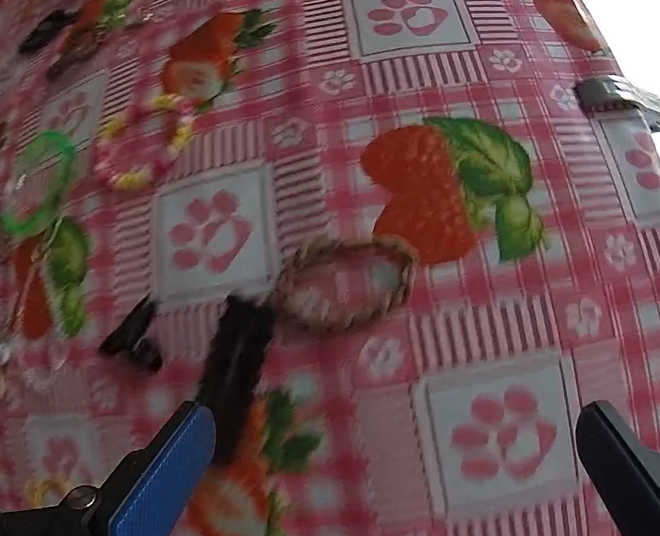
- camera range to the point at (566, 404) (cm): 17
- spatial distance the point at (205, 24) to the point at (210, 241) (cm): 17
- depth to the point at (210, 241) (cm): 22
- the point at (608, 339)–the point at (566, 404) distance (cm): 4
- the point at (608, 339) distance from viewpoint (cm): 17
